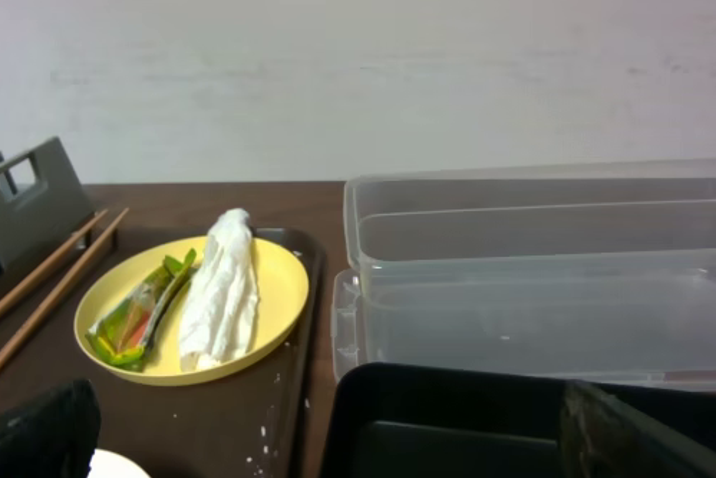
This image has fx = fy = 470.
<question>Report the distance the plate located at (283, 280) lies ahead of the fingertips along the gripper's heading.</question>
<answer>0.284 meters.</answer>
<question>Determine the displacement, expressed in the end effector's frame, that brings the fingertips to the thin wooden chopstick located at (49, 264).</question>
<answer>Left: 0.266 meters, down: 0.129 meters, forward: 0.328 meters.</answer>
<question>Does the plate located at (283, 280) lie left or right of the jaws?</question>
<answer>Left.</answer>
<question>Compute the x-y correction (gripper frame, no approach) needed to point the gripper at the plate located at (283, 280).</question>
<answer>Left: 0.035 meters, down: 0.121 meters.</answer>
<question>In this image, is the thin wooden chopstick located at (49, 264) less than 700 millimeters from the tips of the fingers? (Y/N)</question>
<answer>Y.</answer>
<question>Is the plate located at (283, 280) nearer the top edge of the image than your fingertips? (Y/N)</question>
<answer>Y.</answer>
